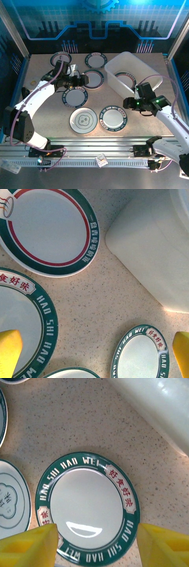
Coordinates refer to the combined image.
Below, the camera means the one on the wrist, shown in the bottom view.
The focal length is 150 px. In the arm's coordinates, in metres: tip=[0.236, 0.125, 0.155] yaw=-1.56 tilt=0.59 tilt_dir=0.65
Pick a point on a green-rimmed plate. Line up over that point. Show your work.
Green-rimmed plate: pixel (86, 508)
Spot straight below the gripper: (131, 499)
Error right in the image ~ -0.075 m
Error up in the image ~ -0.020 m
Image right, in the arm's axes = (cos(yaw), sin(yaw)) = (cos(-1.56), sin(-1.56)) = (0.011, -1.000)
Image up, in the arm's axes = (-sin(yaw), cos(yaw)) = (1.000, 0.011)
Move = error right * image right + error up * image up = -0.075 * (0.011, -1.000) + (-0.020) * (1.000, 0.011) = (-0.021, 0.075) m
New position = tip + move = (0.236, 0.125) + (-0.021, 0.075) = (0.215, 0.200) m
Length of the move = sqrt((-0.021)**2 + 0.075**2) = 0.078 m
Lined up before moving (within 0.02 m)? 0.078 >= 0.02, so no
